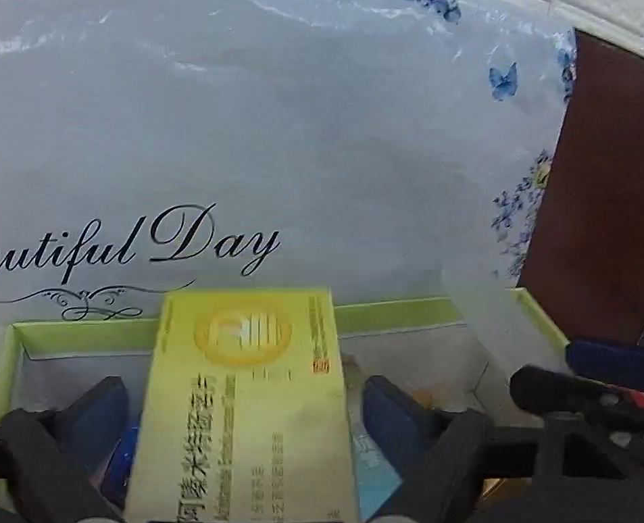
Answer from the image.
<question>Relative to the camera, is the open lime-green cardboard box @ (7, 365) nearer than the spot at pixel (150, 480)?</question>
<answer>no</answer>
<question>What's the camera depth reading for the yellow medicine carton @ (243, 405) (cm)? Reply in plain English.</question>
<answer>The camera sees the yellow medicine carton @ (243, 405) at a depth of 12.8 cm.</answer>
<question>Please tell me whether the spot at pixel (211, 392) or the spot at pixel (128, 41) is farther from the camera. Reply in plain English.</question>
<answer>Of the spot at pixel (211, 392) and the spot at pixel (128, 41), the camera is farther from the spot at pixel (128, 41).</answer>
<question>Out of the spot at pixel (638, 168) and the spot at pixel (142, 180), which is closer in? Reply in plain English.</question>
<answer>From the camera's viewpoint, the closer of the spot at pixel (638, 168) and the spot at pixel (142, 180) is the spot at pixel (142, 180).</answer>
